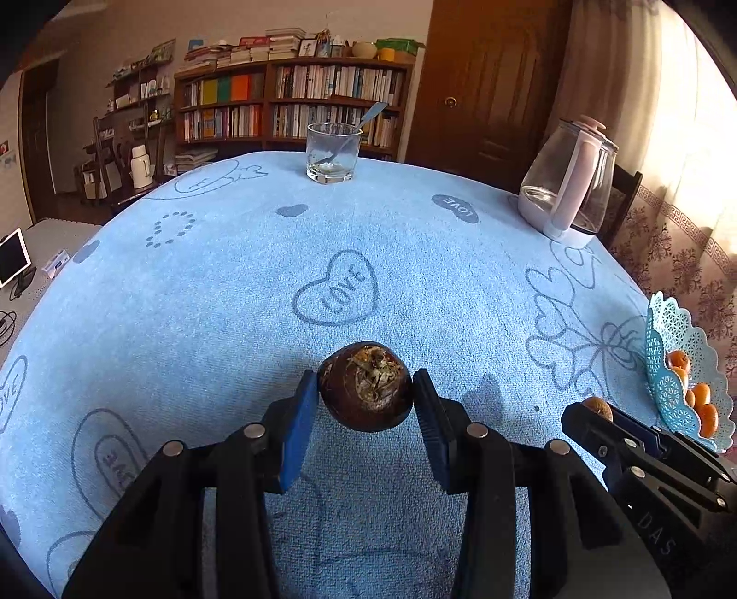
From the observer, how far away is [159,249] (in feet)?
0.665

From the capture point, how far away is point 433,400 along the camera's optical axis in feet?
0.313

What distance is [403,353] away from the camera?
0.174m

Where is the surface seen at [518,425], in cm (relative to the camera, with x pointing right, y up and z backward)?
(9.3, -7.5, -14.4)

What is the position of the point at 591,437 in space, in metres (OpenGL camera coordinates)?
(0.106, -0.063, -0.091)

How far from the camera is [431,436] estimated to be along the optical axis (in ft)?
0.284

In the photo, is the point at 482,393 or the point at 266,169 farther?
the point at 266,169

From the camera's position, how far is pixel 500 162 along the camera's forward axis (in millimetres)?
1500

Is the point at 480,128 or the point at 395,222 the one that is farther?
the point at 480,128

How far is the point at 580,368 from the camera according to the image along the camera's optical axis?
17.8 cm

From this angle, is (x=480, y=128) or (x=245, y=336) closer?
(x=245, y=336)

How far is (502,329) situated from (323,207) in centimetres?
21.5

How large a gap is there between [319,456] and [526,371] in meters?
0.148

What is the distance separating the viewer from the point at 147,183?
116.1 centimetres

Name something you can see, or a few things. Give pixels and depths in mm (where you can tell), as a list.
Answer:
- pink handle (569, 184): 264 mm
- blue tablecloth (231, 300): 181 mm
- dark brown round fruit (366, 386): 108 mm
- basket (663, 337)
- bookshelf (295, 102): 1327 mm
- glass tumbler (332, 155)

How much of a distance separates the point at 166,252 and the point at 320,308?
0.152m

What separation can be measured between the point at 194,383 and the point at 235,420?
0.034m

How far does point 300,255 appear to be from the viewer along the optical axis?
0.226 meters
